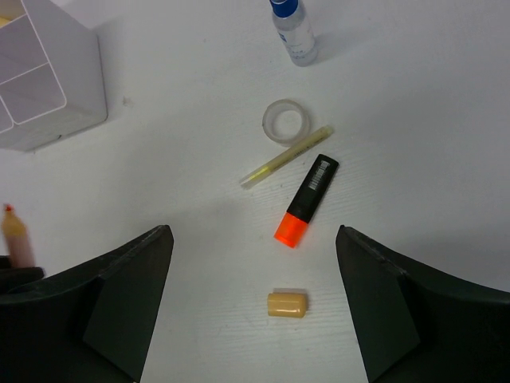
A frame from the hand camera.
Input: Would a 0.3m advance of the TCP along its approach vector fall short of the yellow marker located at (324, 132)? True or false?
Output: False.
Input: Relative to my fingertips, how far to the side is the bottle located at (291, 21)? (Unit: metres)
Output: Right: 0.034m.
Input: How far does the hand have to reach forward to get level with the bottle located at (291, 21)? (Unit: metres)
Output: Approx. 0.219m.
Input: Would the gripper have to move left or right to meet the yellow marker located at (324, 132)?
Output: Right.
